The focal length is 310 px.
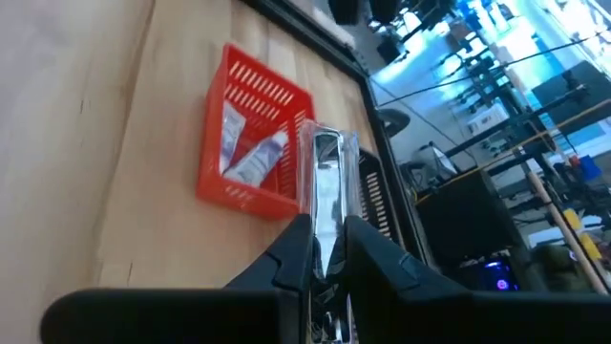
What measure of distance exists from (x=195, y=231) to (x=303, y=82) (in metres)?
0.308

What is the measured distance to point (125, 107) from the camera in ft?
0.823

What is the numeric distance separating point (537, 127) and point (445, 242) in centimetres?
117.0

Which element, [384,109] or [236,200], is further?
[384,109]

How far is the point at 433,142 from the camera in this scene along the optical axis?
3.557m

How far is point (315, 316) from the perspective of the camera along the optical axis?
3.47 inches

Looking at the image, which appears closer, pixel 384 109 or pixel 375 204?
pixel 375 204

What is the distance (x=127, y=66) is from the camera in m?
0.271

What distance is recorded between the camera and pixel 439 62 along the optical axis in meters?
4.404

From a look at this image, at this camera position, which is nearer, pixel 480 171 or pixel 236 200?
pixel 236 200

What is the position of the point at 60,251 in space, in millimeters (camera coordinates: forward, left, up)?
(181, 143, -46)

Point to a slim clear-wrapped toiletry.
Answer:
(326,177)

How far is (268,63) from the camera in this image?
0.434 m

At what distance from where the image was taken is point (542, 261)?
258.5cm

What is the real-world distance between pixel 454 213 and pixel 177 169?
2.467 meters

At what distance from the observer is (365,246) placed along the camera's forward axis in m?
0.080

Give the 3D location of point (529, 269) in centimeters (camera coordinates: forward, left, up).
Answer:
(219.8, -161.6, -69.2)

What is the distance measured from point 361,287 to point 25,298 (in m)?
0.184
